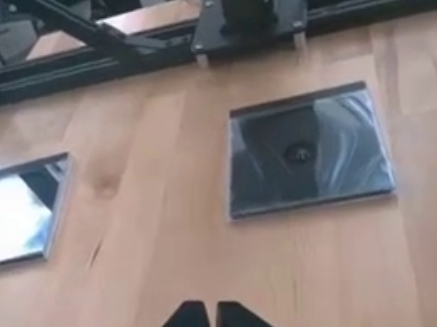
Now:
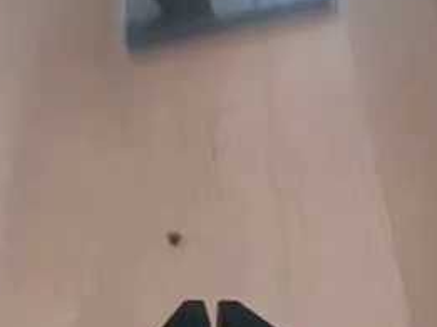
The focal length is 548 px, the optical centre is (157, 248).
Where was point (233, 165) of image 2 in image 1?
[310, 314]
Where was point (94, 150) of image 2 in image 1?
[203, 294]
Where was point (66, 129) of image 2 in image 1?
[181, 277]
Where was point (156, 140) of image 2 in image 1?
[251, 290]
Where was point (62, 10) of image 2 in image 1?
[182, 185]
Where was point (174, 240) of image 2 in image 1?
out of view
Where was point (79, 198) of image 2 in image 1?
out of view
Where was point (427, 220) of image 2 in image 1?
out of view
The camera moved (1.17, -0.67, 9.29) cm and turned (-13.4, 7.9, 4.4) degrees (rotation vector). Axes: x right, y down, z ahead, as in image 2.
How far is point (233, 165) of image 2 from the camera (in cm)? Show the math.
Same point in image 1: (310, 314)
Lens distortion: small
Corrected for the turn = (310, 314) rotated by (13.4, -7.9, -4.4) degrees = (231, 176)
Disparity in y = 176 - 165 = 11 px
Pixels from centre = 176 - 248 = -72 px
Depth = (focal length * move down - pixels from centre * move ahead) / disparity = (548 * (-0.67) - (-72) * 9.29) / 11 = (-367.16 - (-668.88)) / 11 = 301.72 / 11 = 27.4 cm
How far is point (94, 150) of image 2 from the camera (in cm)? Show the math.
Same point in image 1: (203, 294)
Lens distortion: small
Corrected for the turn = (203, 294) rotated by (13.4, -7.9, -4.4) degrees = (126, 164)
Disparity in x = 126 - 94 = 32 px
Pixels from centre = 126 - 157 = -31 px
Depth = (focal length * move right - pixels from centre * move ahead) / disparity = (548 * 1.17 - (-31) * 9.29) / 32 = (641.16 - (-287.99)) / 32 = 929.15 / 32 = 29.0 cm
